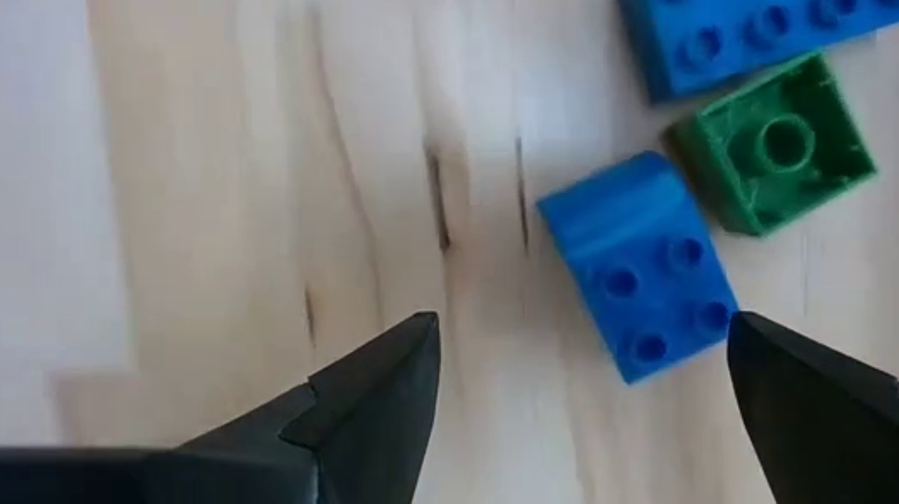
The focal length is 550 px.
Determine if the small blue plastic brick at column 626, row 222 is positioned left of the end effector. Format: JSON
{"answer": false}
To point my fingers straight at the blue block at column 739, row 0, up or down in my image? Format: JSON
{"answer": "up"}
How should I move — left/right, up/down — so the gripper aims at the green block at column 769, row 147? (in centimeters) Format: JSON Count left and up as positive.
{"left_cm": -4.5, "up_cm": 3.2}
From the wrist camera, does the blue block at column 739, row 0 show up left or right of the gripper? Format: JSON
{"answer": "right"}
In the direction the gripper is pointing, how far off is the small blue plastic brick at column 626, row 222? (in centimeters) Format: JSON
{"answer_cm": 2.2}
